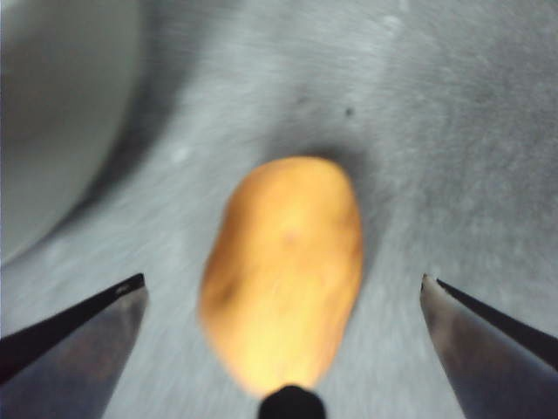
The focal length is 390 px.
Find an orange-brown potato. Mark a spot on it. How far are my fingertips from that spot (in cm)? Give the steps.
Where the fingertips would meet: at (285, 284), depth ≈ 13.4 cm
Orange-brown potato: at (283, 266), depth ≈ 13.4 cm
Forward = object depth - fingertip depth = 13.4 - 13.4 = 0.0 cm
Right of the fingertips ≈ -0.1 cm
Down from the fingertips ≈ -0.6 cm
Straight-line distance = sqrt(forward^2 + right^2 + down^2) = sqrt(0.0^2 + (-0.1)^2 + (-0.6)^2) = 0.6 cm
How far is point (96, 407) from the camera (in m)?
0.101
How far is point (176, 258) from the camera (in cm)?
19.8
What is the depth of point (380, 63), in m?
0.191
